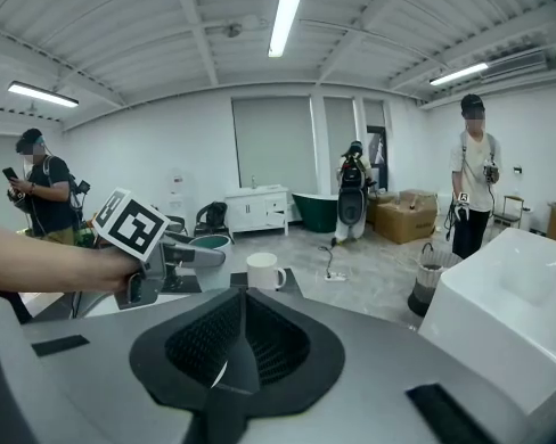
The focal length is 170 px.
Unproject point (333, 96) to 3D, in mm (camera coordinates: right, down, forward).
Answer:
(1219, -2506, 2975)

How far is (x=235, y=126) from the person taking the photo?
2.812 meters

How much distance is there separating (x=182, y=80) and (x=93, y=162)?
8.347ft

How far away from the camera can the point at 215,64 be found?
191.5 cm

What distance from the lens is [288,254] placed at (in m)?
2.305

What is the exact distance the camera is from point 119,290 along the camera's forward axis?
0.596 ft

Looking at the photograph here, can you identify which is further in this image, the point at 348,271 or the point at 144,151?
the point at 144,151

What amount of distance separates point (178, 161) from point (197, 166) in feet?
1.272

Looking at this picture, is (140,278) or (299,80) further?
(299,80)

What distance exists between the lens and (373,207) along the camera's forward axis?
2987mm

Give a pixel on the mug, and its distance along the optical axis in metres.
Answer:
[266,271], 0.455 metres

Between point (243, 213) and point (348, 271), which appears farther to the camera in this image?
point (243, 213)

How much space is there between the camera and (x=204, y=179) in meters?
2.866

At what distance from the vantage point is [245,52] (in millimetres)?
1799

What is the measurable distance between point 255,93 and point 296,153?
4.504ft

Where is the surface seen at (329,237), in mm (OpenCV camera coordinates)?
(826, 250, 2769)

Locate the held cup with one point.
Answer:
(212, 244)

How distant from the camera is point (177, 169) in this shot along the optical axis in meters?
2.603

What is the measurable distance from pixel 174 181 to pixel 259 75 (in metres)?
2.392
